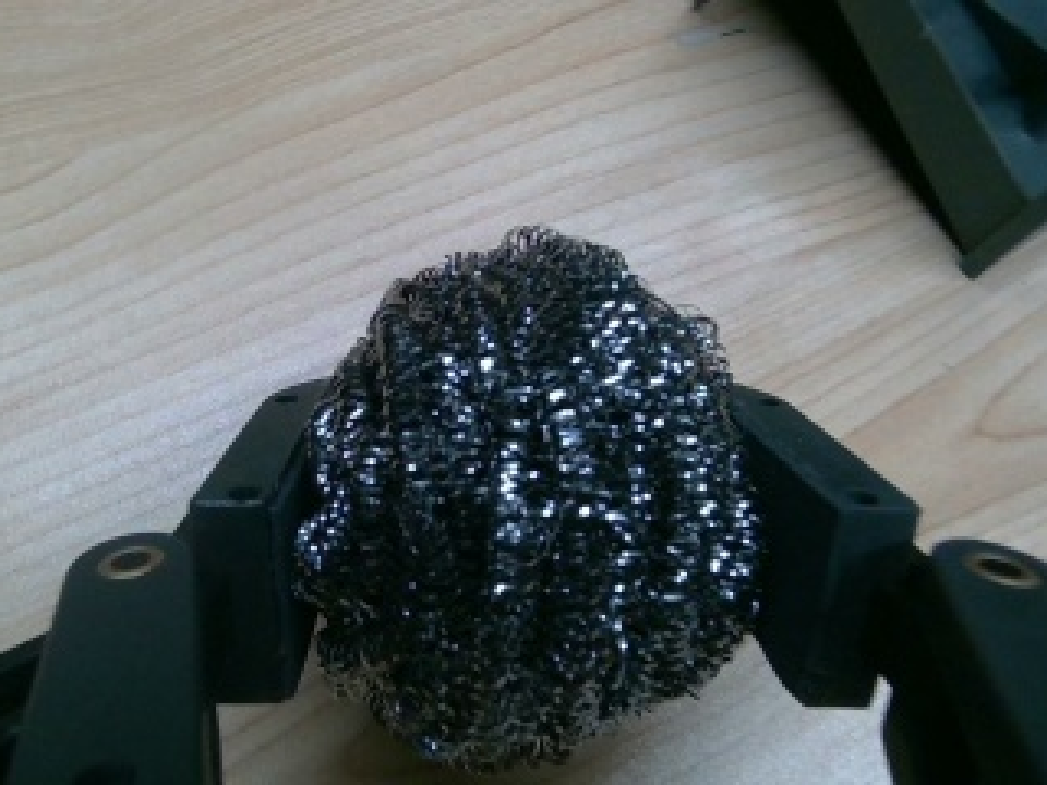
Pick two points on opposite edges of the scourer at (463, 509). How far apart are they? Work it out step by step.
Real size ≈ 4.9 cm
Opposite edges: (297, 544), (736, 454)
Size in the image = √((736 − 297)² + (544 − 454)²) = 448 px
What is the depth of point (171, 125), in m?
0.154
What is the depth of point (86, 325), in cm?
13.5
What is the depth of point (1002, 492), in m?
0.132
